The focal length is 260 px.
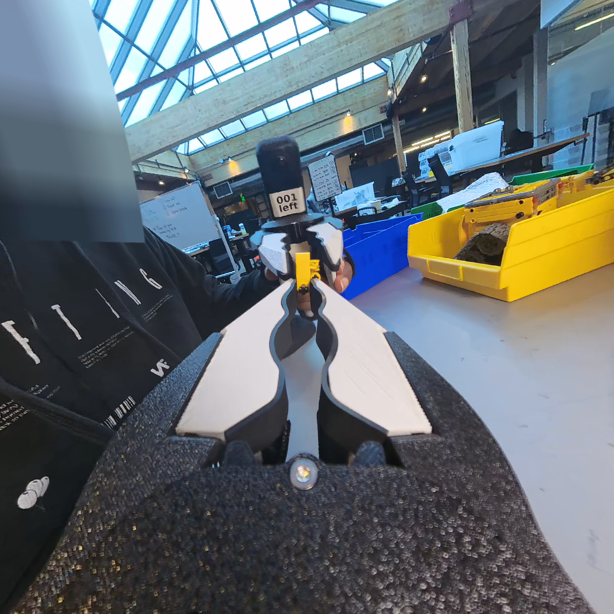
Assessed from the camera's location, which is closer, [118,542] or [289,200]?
[118,542]

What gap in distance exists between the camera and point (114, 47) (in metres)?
4.224

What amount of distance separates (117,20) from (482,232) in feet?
21.230

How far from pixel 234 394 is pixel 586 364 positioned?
0.957 feet

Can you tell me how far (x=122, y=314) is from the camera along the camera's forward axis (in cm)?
25.8

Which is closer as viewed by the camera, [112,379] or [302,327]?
[112,379]

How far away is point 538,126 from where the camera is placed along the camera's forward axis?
453.2 cm

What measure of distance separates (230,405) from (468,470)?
0.190 feet

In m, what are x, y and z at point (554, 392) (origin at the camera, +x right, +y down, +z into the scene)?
(0.192, 0.067, 0.200)

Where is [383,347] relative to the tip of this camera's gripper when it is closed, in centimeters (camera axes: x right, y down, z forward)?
(2.6, 2.8, -6.4)

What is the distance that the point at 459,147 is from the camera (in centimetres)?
347.1

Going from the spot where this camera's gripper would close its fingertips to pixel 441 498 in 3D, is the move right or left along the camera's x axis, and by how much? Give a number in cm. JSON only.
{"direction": "right", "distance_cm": 2.5}

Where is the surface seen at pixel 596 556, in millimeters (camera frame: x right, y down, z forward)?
(134, 115, 119)

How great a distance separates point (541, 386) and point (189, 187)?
3173 mm

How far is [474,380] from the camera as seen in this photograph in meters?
0.236

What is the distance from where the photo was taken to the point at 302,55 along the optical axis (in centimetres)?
411.1

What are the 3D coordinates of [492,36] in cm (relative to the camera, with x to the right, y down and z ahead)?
(329.1, -478.5, 455.9)

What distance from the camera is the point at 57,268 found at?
0.228 metres

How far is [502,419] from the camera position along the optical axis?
193 mm

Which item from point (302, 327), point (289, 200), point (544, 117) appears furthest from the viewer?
point (544, 117)

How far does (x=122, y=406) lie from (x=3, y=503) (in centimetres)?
8.2

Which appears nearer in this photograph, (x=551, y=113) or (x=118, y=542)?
(x=118, y=542)

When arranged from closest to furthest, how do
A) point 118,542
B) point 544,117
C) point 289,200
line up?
1. point 118,542
2. point 289,200
3. point 544,117

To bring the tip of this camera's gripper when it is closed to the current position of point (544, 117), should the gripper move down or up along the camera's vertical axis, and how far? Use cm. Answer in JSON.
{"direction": "up", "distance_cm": 326.1}

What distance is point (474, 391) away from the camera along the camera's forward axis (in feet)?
0.734

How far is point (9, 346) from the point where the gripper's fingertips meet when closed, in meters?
0.206

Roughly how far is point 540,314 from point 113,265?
0.484 meters
